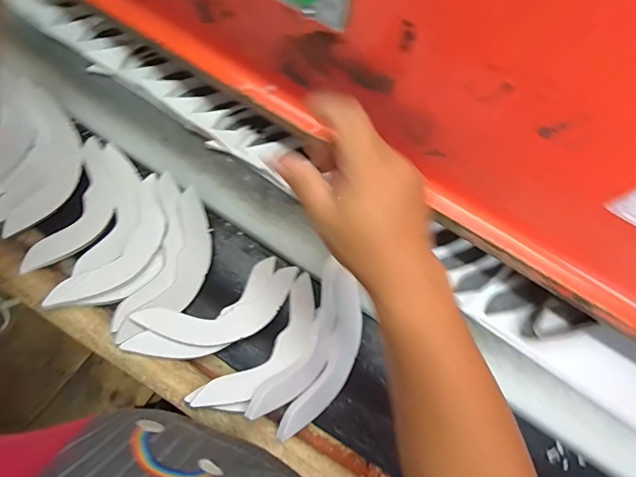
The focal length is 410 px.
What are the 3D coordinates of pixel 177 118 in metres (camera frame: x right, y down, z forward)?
(-0.177, -0.152, 0.518)

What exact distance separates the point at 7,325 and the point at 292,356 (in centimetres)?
121.5

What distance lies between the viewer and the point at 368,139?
10.19 inches

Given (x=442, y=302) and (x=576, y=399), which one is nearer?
(x=442, y=302)

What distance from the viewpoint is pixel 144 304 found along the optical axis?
447 mm

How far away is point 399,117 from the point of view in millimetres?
369

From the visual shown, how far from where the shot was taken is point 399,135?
1.254 feet

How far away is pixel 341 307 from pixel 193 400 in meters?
0.182

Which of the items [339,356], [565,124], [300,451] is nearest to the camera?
[565,124]

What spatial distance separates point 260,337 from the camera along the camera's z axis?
471 millimetres

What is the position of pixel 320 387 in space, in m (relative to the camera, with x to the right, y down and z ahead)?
(0.002, 0.161, 0.445)

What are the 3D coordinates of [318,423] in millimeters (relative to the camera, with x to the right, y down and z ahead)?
(0, 204, 453)

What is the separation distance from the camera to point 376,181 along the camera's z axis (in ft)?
0.861

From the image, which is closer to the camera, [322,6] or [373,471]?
[322,6]

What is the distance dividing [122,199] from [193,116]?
13.5 centimetres

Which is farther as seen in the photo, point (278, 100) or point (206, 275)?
point (206, 275)

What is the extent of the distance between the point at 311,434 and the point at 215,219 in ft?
0.920

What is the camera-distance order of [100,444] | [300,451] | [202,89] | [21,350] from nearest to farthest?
[100,444] → [300,451] → [202,89] → [21,350]

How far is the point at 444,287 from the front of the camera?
0.284 m

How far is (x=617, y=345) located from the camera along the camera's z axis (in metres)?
0.463

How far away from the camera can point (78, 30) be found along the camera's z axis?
0.537 metres

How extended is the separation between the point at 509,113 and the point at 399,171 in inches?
4.14

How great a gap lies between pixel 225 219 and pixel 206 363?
17.3 cm
